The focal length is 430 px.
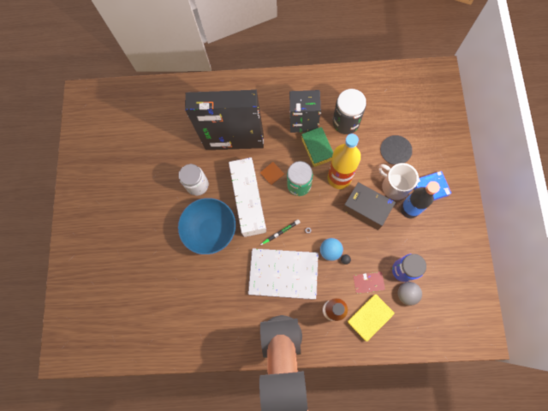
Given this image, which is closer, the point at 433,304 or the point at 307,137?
the point at 433,304

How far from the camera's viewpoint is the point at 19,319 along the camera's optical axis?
83.49 inches

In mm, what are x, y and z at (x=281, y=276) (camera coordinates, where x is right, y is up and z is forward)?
(22, -211, 1277)

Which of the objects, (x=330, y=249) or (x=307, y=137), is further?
(x=307, y=137)

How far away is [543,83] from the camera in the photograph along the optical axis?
2325 mm

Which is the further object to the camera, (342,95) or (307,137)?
(307,137)

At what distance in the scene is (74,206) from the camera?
137.9cm

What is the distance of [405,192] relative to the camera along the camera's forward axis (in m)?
1.26

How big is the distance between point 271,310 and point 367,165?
542mm

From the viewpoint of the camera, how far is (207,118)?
3.898ft

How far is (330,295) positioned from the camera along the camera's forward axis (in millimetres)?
1275

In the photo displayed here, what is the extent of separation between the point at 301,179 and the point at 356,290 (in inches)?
14.44

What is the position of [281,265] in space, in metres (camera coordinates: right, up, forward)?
(0.022, -0.177, 1.286)

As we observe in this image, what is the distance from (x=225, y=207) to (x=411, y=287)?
0.59 m

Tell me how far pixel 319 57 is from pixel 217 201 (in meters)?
1.44

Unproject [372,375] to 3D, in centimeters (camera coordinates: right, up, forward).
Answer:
(45.5, -78.2, 198.8)

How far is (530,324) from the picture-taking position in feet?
3.59

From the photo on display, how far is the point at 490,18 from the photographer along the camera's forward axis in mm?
1217

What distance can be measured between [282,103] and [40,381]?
5.705ft

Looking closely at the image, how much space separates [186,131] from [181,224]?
0.33 meters

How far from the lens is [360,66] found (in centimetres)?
146.5
